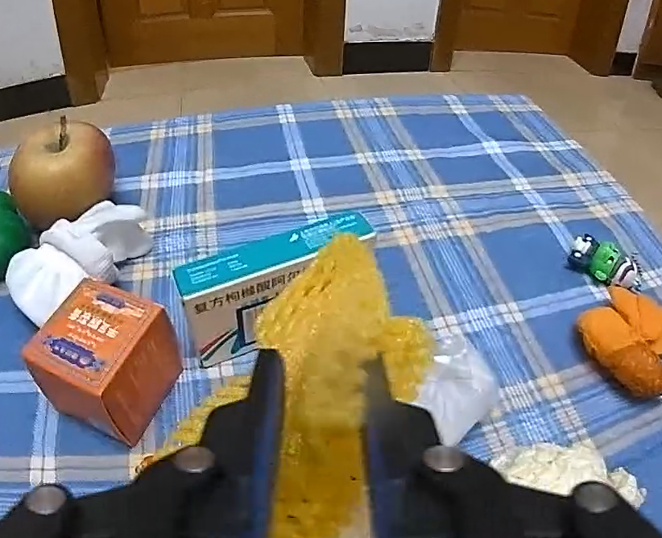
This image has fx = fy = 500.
Q: distance between the apple near (62,169) and the teal box near (251,270)?
Options: 7.7 centimetres | 14.0 centimetres

14.0 centimetres

Depth estimate for the teal box near (251,270), please.
Options: 9.7 centimetres | 19.8 centimetres

19.8 centimetres

From this vantage point, how far off is the apple near (62,169)?
Options: 16.1 centimetres | 24.6 centimetres | 37.7 centimetres

24.6 centimetres

The small green toy near (602,262) or the spot at pixel (336,528): which one is nearer the camera?
Options: the small green toy near (602,262) | the spot at pixel (336,528)

the spot at pixel (336,528)

When you look at this photo, can you tell me which of the two, the table near (461,157) or the spot at pixel (84,391), is positioned farther away from the camera that took it?
Options: the table near (461,157) | the spot at pixel (84,391)

the table near (461,157)

I want to know how far the orange wrapper near (630,351) is from the camera.
Options: 45.3 centimetres | 30.2 centimetres | 20.2 centimetres | 67.8 centimetres

20.2 centimetres

